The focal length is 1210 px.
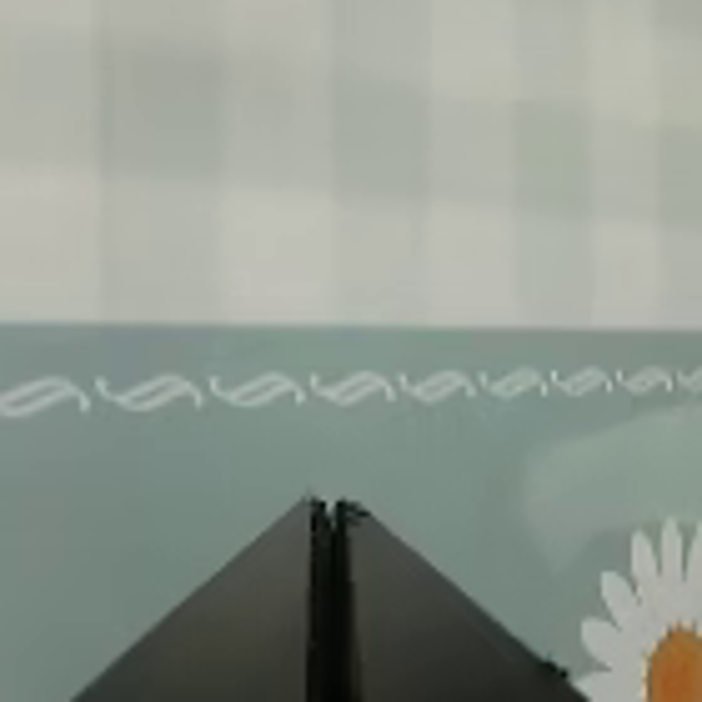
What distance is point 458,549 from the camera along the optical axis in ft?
1.274

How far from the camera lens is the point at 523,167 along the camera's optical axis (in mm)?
416

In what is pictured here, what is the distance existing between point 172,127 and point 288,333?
0.067 metres

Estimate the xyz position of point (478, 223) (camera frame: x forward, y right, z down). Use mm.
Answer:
(402, 43, -43)

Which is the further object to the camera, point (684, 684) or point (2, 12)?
point (684, 684)

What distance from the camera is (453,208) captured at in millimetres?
396

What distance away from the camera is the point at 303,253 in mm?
358

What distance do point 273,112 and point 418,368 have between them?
0.092m

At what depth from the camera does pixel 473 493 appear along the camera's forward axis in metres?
0.394

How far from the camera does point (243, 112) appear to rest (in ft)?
1.144

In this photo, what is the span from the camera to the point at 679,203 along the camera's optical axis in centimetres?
46.5

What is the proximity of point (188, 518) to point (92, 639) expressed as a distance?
0.134 ft

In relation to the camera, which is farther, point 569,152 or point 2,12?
point 569,152

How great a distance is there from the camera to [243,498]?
0.341m

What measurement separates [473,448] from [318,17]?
0.477 feet

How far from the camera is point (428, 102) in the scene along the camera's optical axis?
392 millimetres

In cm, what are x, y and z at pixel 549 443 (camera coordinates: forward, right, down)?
(41.5, 6.8, 3.2)

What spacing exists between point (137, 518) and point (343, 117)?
0.138 metres

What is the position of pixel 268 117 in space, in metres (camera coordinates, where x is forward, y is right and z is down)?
(0.354, -0.024, -0.068)

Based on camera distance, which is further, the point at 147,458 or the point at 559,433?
the point at 559,433

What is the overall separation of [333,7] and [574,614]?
21.9cm
